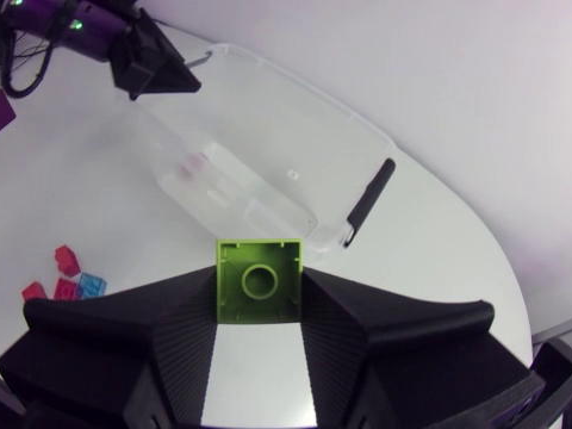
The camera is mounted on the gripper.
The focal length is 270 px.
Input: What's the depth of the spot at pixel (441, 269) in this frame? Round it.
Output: I'd say 44 cm.
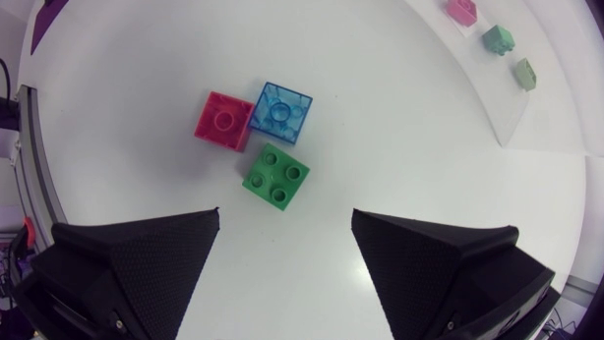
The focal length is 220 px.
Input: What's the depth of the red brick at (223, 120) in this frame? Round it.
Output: I'd say 13 cm.
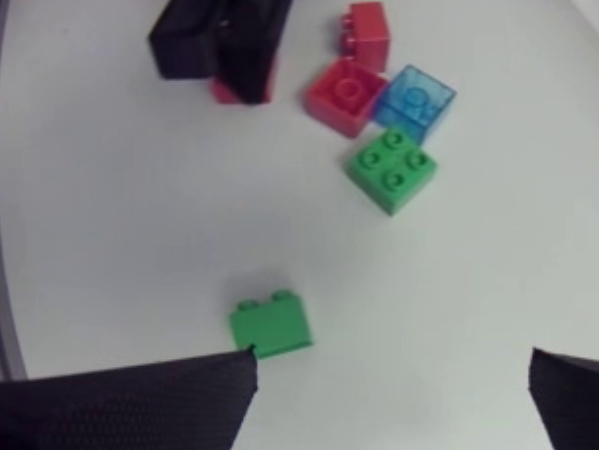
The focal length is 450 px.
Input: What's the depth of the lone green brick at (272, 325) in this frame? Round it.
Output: I'd say 18 cm.
